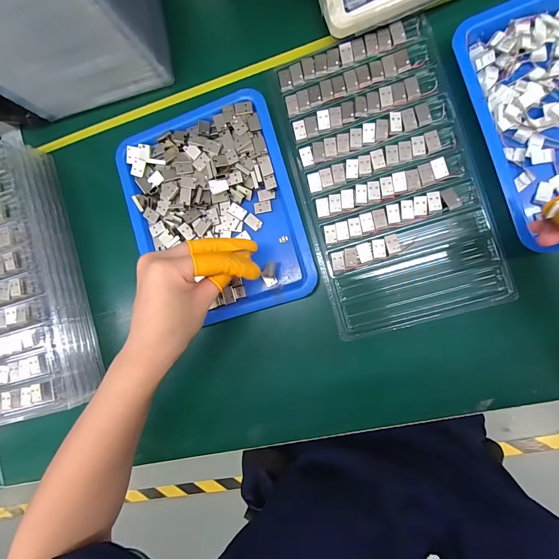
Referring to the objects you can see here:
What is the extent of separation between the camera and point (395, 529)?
210mm

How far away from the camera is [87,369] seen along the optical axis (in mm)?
342

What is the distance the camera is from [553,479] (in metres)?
0.917

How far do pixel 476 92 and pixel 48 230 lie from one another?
0.447 meters

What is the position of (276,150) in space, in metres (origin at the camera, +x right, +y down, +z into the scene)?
(-0.003, -0.128, 0.306)

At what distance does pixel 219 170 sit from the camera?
12.68 inches

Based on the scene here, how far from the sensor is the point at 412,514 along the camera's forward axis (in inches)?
8.60

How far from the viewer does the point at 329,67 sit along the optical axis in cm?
31.3

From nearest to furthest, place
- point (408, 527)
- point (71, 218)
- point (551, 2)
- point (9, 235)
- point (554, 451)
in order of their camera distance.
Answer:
point (408, 527), point (551, 2), point (9, 235), point (71, 218), point (554, 451)

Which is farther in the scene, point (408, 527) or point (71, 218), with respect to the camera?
point (71, 218)

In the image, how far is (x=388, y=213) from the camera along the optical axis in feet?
0.989

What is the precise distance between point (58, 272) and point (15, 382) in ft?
0.396

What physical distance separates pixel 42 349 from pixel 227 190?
10.00 inches

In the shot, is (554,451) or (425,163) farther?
(554,451)

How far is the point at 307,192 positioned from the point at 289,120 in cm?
7.7

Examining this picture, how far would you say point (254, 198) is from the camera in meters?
0.327

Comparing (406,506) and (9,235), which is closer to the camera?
(406,506)

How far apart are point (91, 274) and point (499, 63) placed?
0.482 metres

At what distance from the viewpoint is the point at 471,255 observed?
292 mm

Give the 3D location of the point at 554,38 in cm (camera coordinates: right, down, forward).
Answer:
(24.5, -21.4, 27.5)

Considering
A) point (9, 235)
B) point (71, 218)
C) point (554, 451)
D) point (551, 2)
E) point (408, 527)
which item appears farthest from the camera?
point (554, 451)

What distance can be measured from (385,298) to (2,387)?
411 millimetres

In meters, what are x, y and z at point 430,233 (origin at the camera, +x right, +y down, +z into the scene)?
(0.147, -0.045, 0.301)
